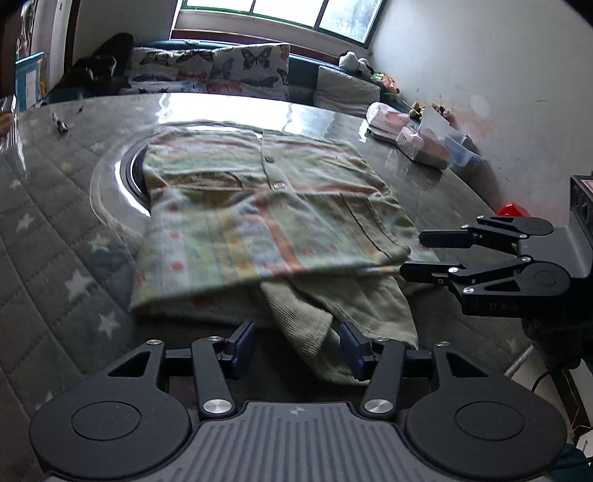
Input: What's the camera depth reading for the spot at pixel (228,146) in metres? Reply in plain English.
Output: The depth is 0.354 m.
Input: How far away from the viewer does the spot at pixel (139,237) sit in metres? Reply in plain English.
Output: It's about 0.201 m away.
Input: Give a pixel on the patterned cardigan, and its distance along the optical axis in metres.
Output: (259,207), 0.243 m
